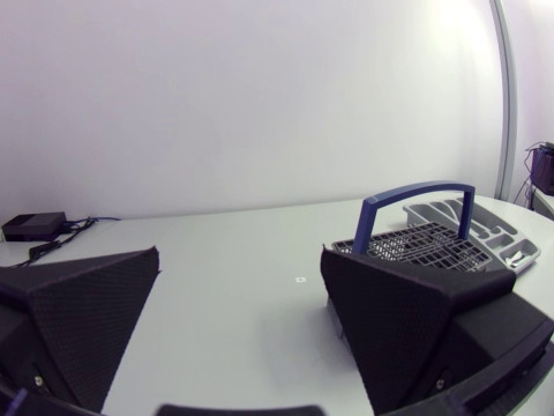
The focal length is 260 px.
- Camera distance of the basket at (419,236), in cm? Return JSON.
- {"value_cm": 37.0}
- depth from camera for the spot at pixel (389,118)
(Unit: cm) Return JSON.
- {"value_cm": 81.5}
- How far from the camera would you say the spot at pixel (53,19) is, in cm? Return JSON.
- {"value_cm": 43.3}
